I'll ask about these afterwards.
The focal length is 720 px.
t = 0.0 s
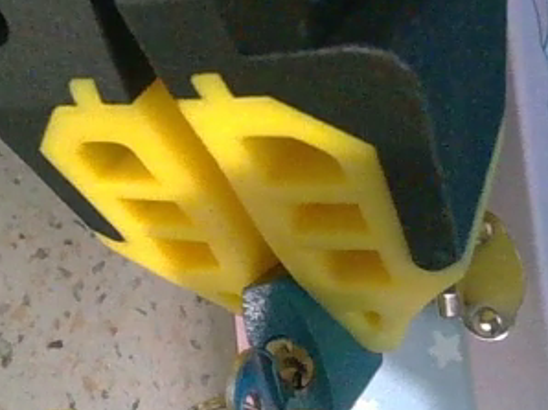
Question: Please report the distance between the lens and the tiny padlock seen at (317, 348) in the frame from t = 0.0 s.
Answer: 4.2 in

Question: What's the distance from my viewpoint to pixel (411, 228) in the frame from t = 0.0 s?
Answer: 3.2 in

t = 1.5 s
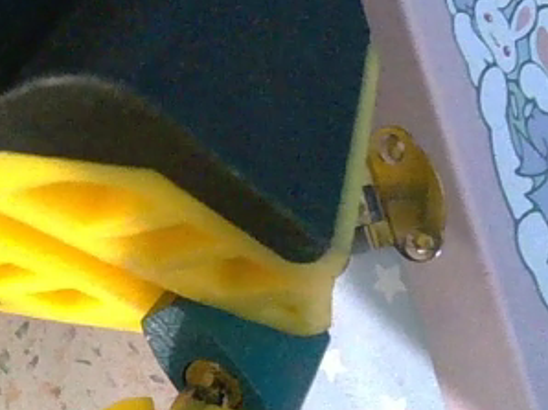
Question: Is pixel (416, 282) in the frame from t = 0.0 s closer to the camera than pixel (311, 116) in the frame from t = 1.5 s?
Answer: no

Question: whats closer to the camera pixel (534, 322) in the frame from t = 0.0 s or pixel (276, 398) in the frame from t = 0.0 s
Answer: pixel (276, 398) in the frame from t = 0.0 s

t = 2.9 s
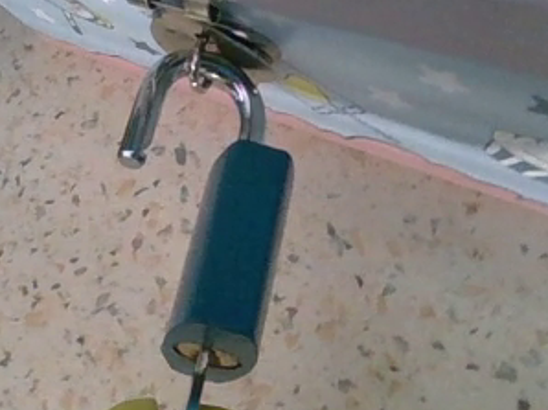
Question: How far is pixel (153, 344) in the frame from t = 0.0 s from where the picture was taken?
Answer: 6.8 in

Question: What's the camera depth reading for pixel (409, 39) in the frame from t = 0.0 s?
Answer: 2.5 in

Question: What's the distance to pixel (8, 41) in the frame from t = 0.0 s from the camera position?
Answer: 3.0 in

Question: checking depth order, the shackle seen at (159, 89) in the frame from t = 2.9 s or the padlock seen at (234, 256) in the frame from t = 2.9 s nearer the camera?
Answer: the padlock

